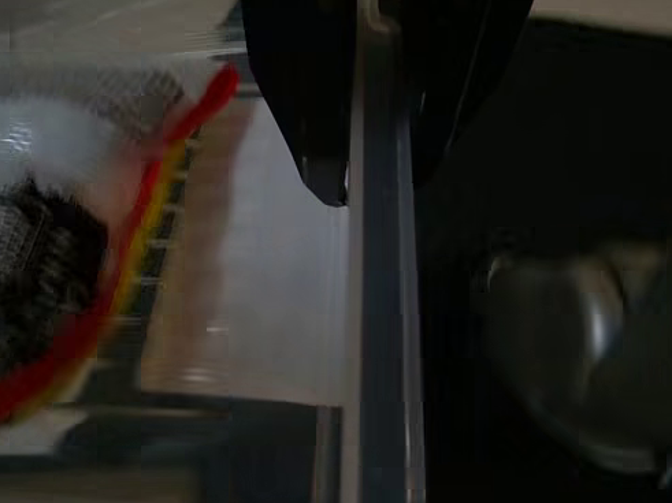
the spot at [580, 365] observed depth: 12 in
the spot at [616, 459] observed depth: 11 in
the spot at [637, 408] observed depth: 11 in
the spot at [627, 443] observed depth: 11 in
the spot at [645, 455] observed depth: 11 in
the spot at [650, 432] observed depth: 10 in
